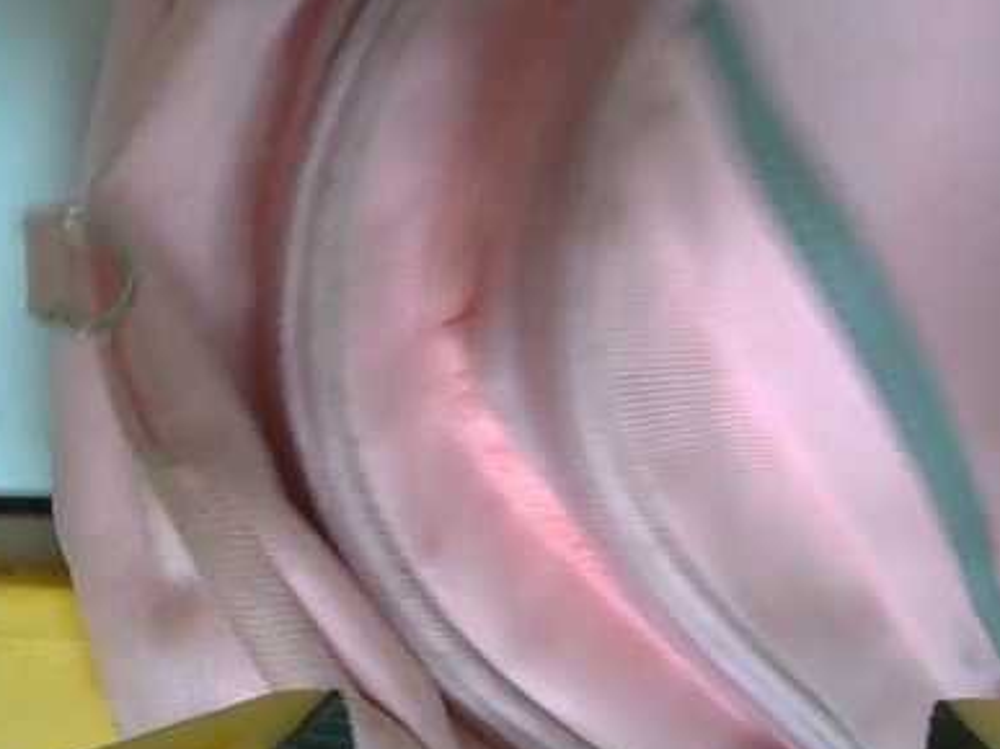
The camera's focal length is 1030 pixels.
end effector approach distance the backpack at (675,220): 6cm
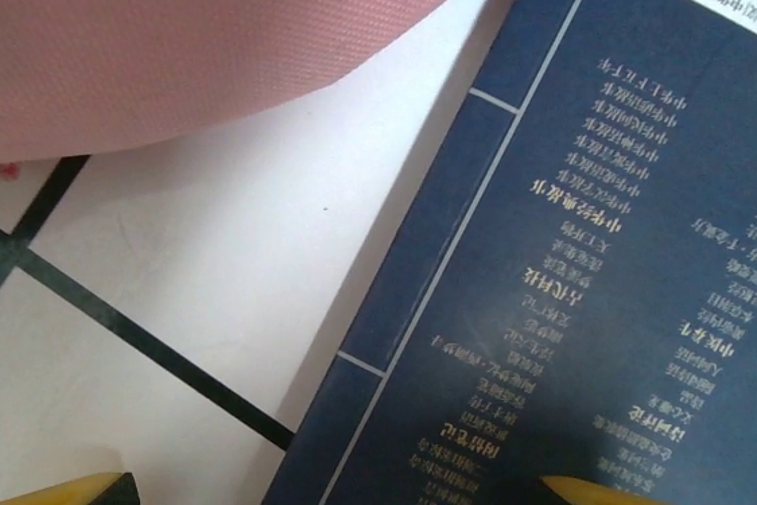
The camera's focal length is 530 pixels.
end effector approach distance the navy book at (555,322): 2cm
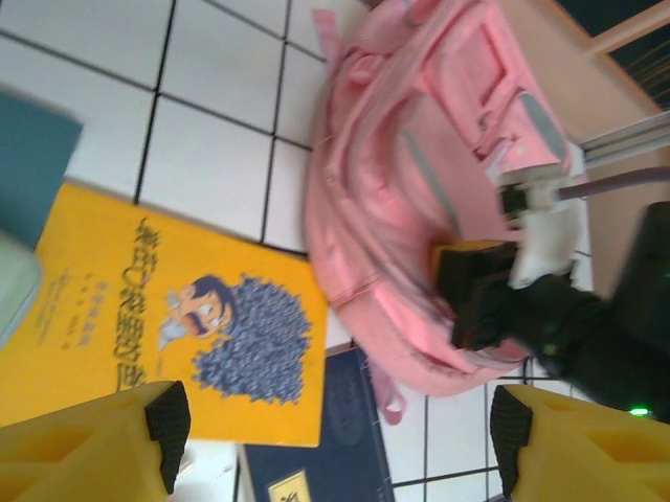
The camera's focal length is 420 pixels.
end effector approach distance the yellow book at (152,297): 16cm
